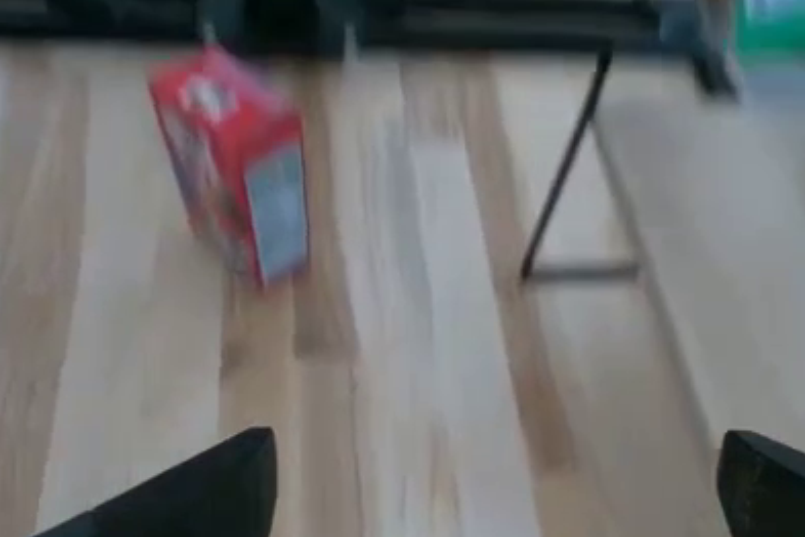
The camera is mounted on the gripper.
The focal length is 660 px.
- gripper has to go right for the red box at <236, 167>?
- No.
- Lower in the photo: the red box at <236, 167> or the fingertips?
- In the photo, the fingertips appear lower than the red box at <236, 167>.
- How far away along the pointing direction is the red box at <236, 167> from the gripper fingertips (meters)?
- 0.244 meters ahead.
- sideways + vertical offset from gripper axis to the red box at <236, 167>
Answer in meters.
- It's 0.113 meters left and 0.024 meters up in the gripper's frame.
